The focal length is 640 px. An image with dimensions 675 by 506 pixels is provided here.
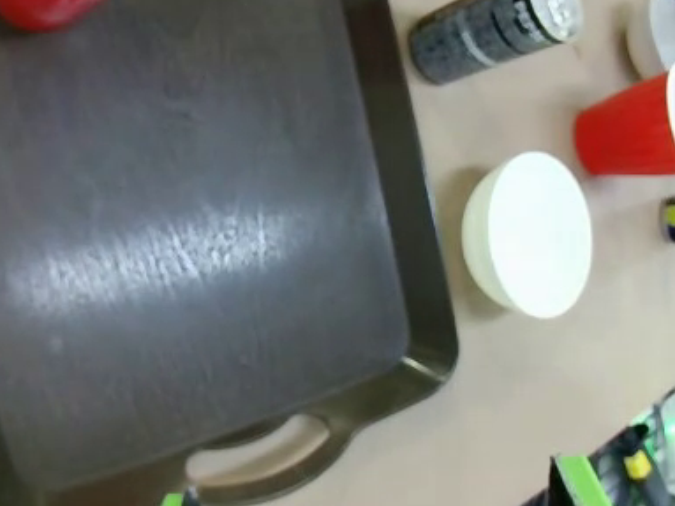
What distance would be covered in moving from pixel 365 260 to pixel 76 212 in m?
0.18

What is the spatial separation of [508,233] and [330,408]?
0.17 metres

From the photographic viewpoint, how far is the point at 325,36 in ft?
1.26

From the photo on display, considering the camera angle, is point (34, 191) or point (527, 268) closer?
point (34, 191)

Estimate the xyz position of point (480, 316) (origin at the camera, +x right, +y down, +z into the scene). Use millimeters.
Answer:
(99, 44, 434)

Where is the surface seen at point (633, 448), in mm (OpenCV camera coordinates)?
(363, 241, 703)

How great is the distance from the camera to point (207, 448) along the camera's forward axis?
1.085 ft

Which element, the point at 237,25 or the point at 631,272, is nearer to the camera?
the point at 237,25

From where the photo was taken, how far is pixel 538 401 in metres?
0.46

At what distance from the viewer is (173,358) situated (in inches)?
12.74

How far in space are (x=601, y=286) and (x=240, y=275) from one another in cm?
31.9

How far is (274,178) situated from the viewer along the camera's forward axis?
14.23 inches

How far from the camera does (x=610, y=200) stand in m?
0.52

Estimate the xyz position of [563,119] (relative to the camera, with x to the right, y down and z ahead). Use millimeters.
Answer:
(186, -110, 496)

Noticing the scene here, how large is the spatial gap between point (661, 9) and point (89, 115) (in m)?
0.58

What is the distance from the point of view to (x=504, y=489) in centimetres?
43.6

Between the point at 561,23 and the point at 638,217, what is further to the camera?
the point at 638,217

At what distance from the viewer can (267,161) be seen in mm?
360

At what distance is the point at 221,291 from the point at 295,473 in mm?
111

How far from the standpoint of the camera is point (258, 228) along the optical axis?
35.5cm

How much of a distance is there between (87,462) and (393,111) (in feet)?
0.88
